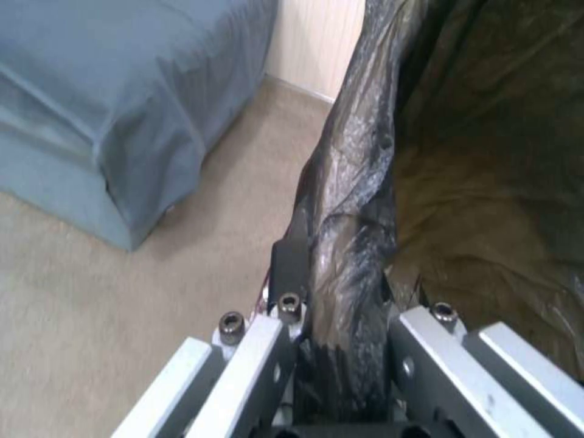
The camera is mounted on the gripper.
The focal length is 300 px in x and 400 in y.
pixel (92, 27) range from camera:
17 in
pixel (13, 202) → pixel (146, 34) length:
15 in
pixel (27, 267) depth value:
20 in
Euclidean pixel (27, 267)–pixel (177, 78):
14 in
